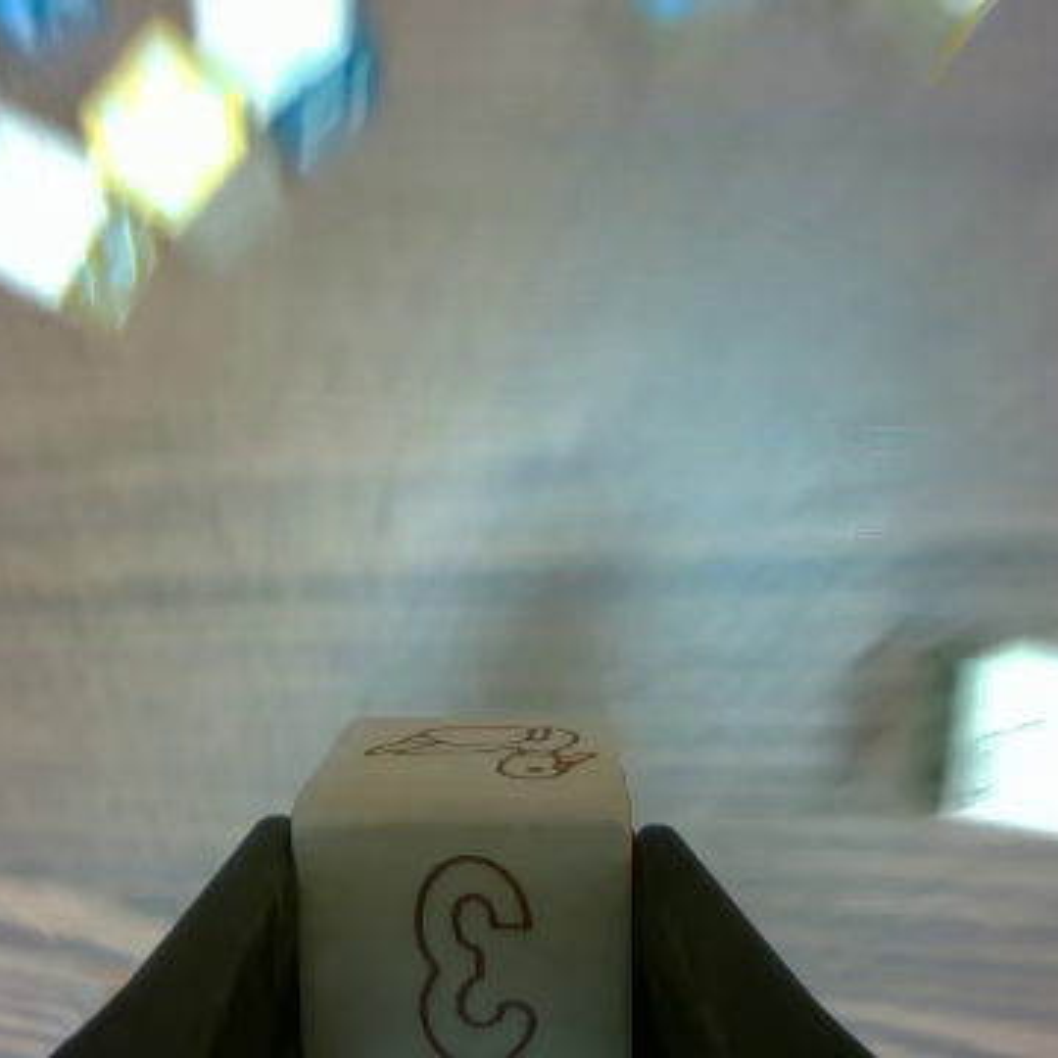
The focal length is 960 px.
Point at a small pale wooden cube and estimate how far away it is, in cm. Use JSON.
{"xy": [462, 812], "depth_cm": 8.0}
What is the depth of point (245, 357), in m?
0.251
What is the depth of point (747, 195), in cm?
24.4
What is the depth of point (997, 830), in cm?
22.4
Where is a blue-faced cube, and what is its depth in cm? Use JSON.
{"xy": [318, 119], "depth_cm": 24.0}
